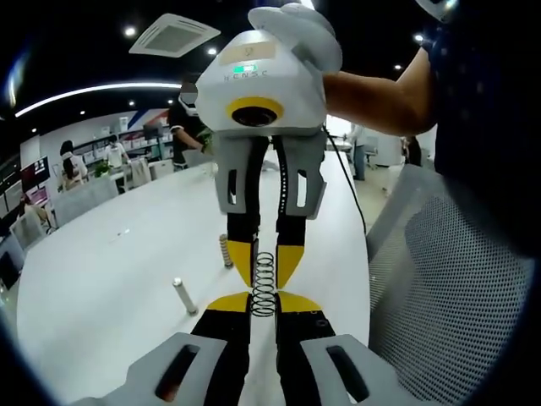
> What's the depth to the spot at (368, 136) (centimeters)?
around 367.4cm
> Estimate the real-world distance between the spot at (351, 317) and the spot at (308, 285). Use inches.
around 3.0in
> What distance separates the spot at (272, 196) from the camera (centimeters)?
around 56.3cm
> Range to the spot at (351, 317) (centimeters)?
around 16.8cm
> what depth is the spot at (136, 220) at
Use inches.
around 18.2in
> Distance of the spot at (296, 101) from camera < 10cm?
yes
